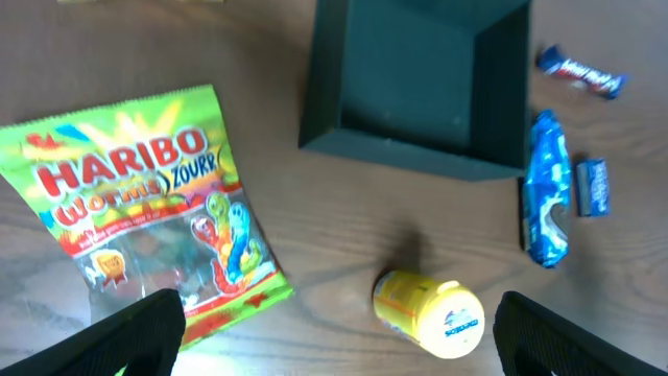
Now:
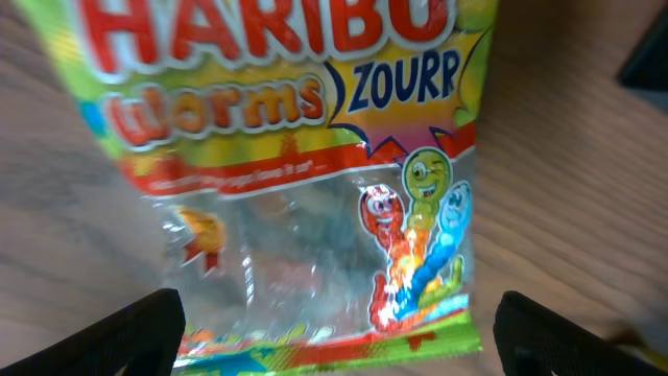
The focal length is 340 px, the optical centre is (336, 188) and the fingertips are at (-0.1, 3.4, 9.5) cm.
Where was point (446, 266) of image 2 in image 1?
[247, 245]
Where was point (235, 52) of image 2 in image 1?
[113, 176]
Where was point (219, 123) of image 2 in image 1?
[111, 204]
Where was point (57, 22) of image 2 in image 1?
[29, 183]
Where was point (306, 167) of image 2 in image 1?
[157, 214]
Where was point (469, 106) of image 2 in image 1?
[230, 172]
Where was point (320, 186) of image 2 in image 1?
[169, 224]
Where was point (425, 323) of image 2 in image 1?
[253, 285]
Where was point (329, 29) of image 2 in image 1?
[155, 159]
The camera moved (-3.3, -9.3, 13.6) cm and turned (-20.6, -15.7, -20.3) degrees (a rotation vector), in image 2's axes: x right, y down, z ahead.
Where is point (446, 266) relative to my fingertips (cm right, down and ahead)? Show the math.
Match in image 1: (247, 245)
Lens distortion: small
With the camera's turn undone = (247, 245) rotated by (20.6, 15.7, 20.3) degrees = (348, 106)
Shift in y = 106 − 266 = -160 px
Pixels from centre = 106 − 188 = -82 px
Depth = (focal length × move down − pixels from centre × move ahead) / shift = (340 × (-9.3) − (-82) × 13.6) / (-160) = (-3162 − (-1115.2)) / (-160) = -2046.8 / (-160) = 12.8 cm
Right of the camera = (x − centre x) × depth / focal length = (446 − 336) × 12.8 / 340 = 4.1 cm
Down from the camera = (y − centre y) × depth / focal length = (266 − 188) × 12.8 / 340 = 2.9 cm
From the fingertips = (right, down, depth) − fingertips = (4.1, 2.9, 12.8) − (-0.1, 3.4, 9.5) = (4.2, -0.5, 3.3) cm
Between the fingers? no
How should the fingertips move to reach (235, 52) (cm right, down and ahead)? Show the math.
Match in image 1: (113, 176)
Lens distortion: small
With the camera's turn undone = (113, 176) rotated by (20.6, 15.7, 20.3) degrees = (249, -4)
Shift in y = -4 − 52 = -56 px
Pixels from centre = -4 − 188 = -192 px
Depth = (focal length × move down − pixels from centre × move ahead) / shift = (340 × (-9.3) − (-192) × 13.6) / (-56) = (-3162 − (-2611.2)) / (-56) = -550.8 / (-56) = 9.8 cm
Right of the camera = (x − centre x) × depth / focal length = (235 − 336) × 9.8 / 340 = -2.9 cm
Down from the camera = (y − centre y) × depth / focal length = (52 − 188) × 9.8 / 340 = -3.9 cm
From the fingertips = (right, down, depth) − fingertips = (-2.9, -3.9, 9.8) − (-0.1, 3.4, 9.5) = (-2.8, -7.3, 0.3) cm
Between the fingers? no
